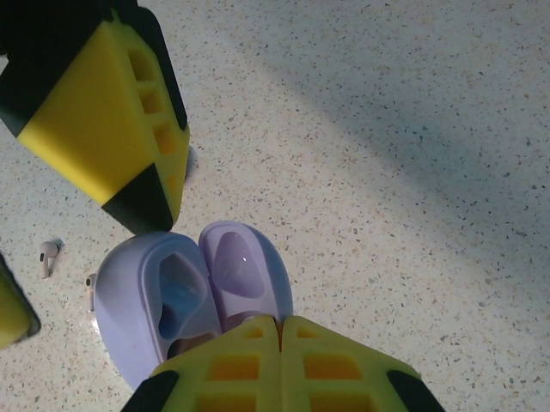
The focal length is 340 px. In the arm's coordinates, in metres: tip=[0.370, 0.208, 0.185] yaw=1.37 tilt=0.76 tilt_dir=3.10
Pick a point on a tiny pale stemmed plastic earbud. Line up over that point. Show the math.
Tiny pale stemmed plastic earbud: at (48, 248)
Spot straight below the gripper: (314, 319)
Offset right in the picture ≈ -0.238 m
Offset up in the picture ≈ 0.062 m
Picture right, in the arm's axes = (cos(yaw), sin(yaw)) = (cos(1.37), sin(1.37)) = (0.199, 0.980)
Picture up, in the arm's axes = (-sin(yaw), cos(yaw)) = (-0.980, 0.199)
Move = offset right * picture right + offset up * picture up = -0.238 * (0.199, 0.980) + 0.062 * (-0.980, 0.199) = (-0.108, -0.221) m
Target = tip + move = (0.370, 0.208) + (-0.108, -0.221) = (0.262, -0.013) m
Length of the move = sqrt((-0.108)^2 + (-0.221)^2) = 0.246 m
Already lined up (within 0.02 m)? 0.246 >= 0.02, so no
